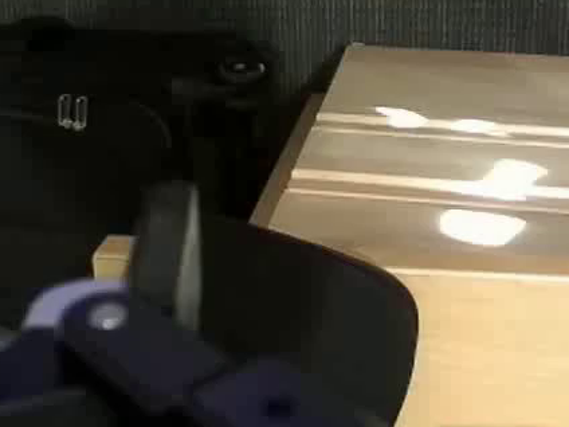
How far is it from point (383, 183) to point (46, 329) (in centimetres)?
65.9

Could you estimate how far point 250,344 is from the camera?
510 mm

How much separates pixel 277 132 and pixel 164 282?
1204mm

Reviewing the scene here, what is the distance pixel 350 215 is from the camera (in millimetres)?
695

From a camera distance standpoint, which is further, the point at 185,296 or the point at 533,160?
the point at 533,160

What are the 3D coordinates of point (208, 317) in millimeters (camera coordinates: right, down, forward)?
(-39, 53, 512)

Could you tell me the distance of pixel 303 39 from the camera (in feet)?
4.155

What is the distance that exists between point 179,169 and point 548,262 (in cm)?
64.9

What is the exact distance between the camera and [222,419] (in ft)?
0.301

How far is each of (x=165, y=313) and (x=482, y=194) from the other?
25.15 inches

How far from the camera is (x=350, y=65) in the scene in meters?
1.150

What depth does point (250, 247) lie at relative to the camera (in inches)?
19.69

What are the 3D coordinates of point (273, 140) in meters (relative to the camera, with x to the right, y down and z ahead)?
(-0.015, -0.100, 1.329)

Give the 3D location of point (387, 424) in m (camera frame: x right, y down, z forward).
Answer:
(0.056, 0.114, 0.547)

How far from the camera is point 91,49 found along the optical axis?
3.960 feet

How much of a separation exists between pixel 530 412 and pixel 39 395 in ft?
1.570

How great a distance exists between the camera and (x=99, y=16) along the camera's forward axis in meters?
1.298

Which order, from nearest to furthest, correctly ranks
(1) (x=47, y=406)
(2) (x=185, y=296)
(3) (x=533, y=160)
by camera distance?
1. (1) (x=47, y=406)
2. (2) (x=185, y=296)
3. (3) (x=533, y=160)

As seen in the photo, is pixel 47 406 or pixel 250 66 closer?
pixel 47 406

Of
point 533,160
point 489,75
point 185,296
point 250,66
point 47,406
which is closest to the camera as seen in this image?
point 47,406

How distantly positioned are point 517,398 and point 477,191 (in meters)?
0.231

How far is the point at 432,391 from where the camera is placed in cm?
55.9
